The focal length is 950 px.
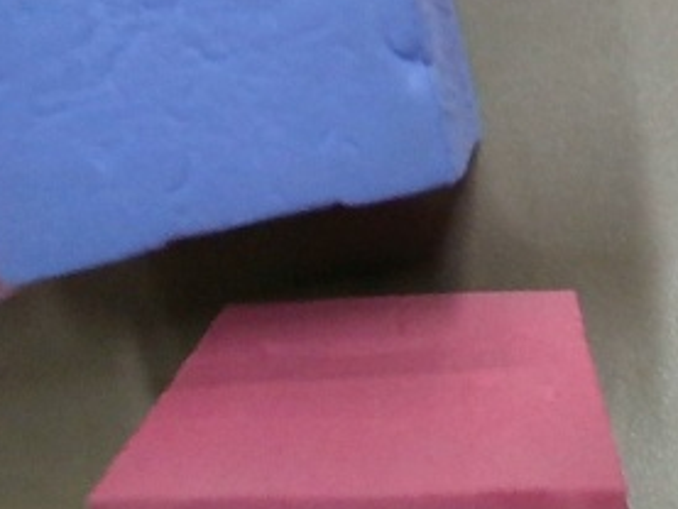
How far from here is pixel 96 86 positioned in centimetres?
11.8

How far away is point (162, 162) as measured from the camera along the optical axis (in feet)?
0.385

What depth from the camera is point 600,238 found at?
166mm

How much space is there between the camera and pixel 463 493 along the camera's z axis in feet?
0.333

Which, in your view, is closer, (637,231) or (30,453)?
(637,231)

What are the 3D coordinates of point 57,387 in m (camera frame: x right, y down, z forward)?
(-0.052, 0.025, 0.190)

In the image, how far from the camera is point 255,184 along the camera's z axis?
0.115m

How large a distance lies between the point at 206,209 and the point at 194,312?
0.068m

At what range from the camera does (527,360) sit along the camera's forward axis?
0.130 metres

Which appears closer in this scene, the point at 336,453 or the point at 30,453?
the point at 336,453

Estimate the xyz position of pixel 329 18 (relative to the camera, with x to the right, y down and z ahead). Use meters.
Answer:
(-0.001, -0.028, 0.110)

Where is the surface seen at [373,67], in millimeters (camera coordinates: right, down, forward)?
(4, -22, 109)

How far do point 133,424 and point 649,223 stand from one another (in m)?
0.103

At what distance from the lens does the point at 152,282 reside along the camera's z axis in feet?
0.600

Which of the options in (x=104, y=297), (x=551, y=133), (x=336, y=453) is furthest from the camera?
(x=104, y=297)

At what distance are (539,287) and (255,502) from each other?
81 mm

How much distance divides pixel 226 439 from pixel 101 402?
0.079m

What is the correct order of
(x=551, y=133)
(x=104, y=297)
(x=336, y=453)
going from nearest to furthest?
(x=336, y=453), (x=551, y=133), (x=104, y=297)

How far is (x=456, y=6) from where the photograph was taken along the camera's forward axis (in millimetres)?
162

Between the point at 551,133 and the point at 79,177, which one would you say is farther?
the point at 551,133

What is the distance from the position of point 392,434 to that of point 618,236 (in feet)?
0.233

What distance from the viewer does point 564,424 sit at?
113 millimetres

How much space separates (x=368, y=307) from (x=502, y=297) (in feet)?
0.071
